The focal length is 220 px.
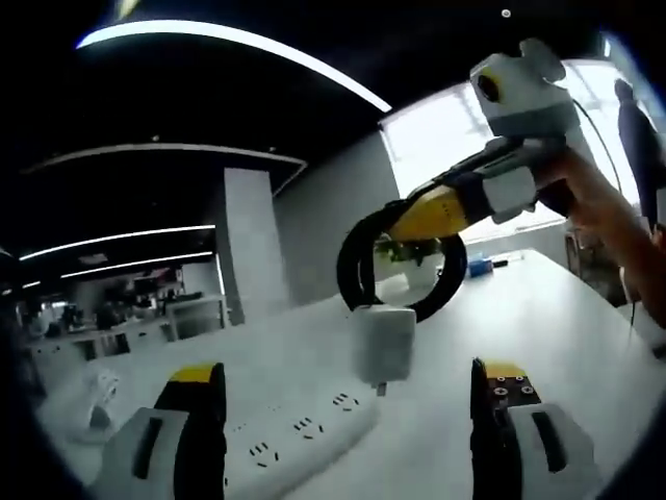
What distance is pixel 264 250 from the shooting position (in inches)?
107.22

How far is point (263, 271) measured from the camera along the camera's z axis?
2672mm

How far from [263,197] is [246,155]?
657 mm

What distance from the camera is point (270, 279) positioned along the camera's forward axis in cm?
271.5

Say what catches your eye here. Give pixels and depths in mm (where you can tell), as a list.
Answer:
- white square plug block [381,341]: 121 mm
- long white plastic power strip [298,431]: 134 mm
- white desk [540,323]

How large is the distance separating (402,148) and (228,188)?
2.224 m

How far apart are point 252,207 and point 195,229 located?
9.250 feet

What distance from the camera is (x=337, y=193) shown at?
297.0 cm

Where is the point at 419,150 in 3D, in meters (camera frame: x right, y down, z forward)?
(0.862, -1.283, 2.166)

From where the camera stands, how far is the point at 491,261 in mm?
795

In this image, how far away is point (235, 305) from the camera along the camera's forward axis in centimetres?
249.5

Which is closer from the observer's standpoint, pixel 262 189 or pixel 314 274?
pixel 262 189

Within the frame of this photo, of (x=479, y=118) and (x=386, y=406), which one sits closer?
(x=386, y=406)

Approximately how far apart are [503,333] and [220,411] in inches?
13.97

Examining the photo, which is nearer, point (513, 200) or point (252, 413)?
point (513, 200)

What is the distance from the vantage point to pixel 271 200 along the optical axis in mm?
2886

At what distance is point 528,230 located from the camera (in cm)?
150.1

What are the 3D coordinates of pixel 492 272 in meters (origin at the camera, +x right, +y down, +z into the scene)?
(0.627, 0.037, 0.778)
